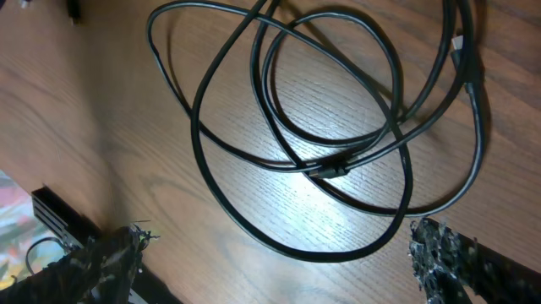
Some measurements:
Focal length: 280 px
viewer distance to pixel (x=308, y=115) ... 21.3 cm
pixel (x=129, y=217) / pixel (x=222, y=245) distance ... 16.1 cm
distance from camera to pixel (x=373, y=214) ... 21.2 cm
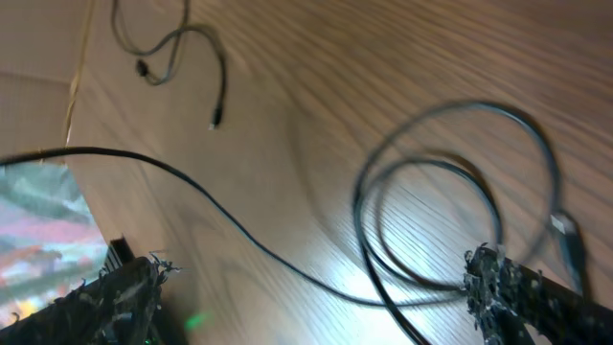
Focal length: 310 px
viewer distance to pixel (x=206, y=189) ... 39.8 cm
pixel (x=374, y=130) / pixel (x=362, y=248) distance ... 9.9 cm
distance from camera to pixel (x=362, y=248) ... 26.3 cm
